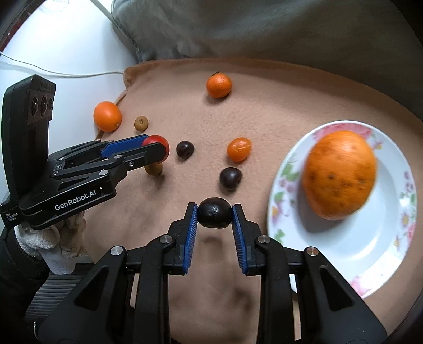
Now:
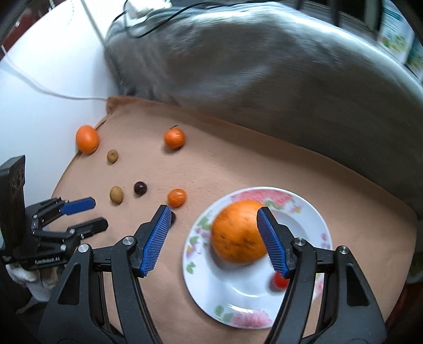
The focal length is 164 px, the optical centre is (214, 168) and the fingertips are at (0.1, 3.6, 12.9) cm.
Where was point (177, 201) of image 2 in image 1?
[241, 154]
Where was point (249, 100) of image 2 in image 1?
[305, 28]
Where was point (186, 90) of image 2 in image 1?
[226, 30]
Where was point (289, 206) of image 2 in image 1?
[370, 142]
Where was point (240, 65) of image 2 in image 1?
out of view
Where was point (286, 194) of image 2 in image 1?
[367, 128]
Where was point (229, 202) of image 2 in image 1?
[313, 141]
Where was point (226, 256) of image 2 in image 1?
[332, 207]
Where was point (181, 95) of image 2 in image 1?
[219, 37]
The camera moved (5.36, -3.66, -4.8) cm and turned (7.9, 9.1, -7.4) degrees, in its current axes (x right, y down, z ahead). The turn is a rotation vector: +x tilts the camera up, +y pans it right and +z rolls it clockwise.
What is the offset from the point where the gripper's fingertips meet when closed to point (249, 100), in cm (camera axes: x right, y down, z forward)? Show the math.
Same point in image 1: (305, 28)
Lens distortion: too large to triangulate
Estimated depth ≈ 19.0 cm
Right of the camera ≈ 4.4 cm
Down from the camera ≈ -8.5 cm
From the fingertips = (right, down, depth) − fingertips = (4.4, -8.5, 19.0) − (0.1, 3.6, 12.9) = (4.3, -12.1, 6.1) cm
Between the fingers? no
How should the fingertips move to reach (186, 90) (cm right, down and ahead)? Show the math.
Same point in image 1: (226, 30)
Lens distortion: too large to triangulate
Estimated depth ≈ 23.9 cm
Right of the camera ≈ -4.5 cm
Down from the camera ≈ -12.5 cm
From the fingertips = (right, down, depth) − fingertips = (-4.5, -12.5, 23.9) − (0.1, 3.6, 12.9) = (-4.6, -16.1, 11.0) cm
Between the fingers? no
